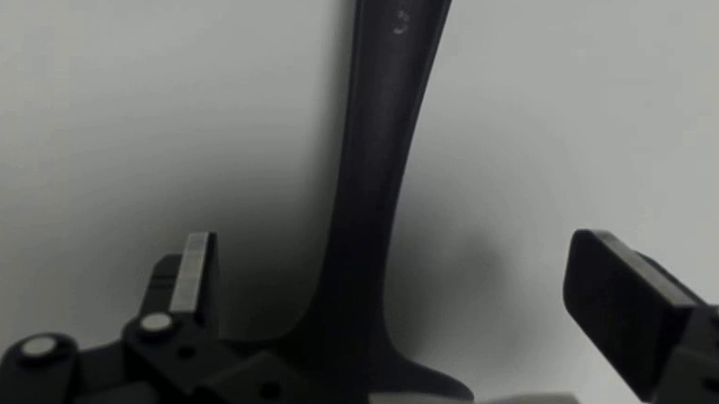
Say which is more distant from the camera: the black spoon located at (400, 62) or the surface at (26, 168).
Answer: the surface at (26, 168)
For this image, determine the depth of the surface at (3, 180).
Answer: approximately 20.0cm
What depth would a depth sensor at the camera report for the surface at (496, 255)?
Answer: approximately 22.2cm
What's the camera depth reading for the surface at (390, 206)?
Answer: approximately 19.7cm
